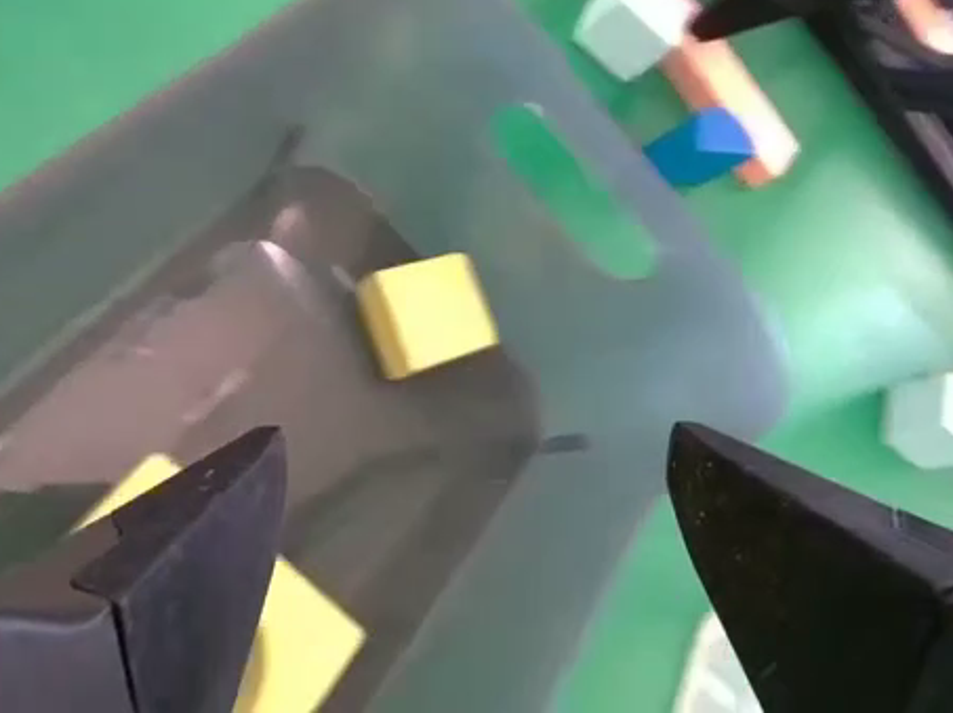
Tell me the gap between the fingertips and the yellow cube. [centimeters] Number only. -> 9.2
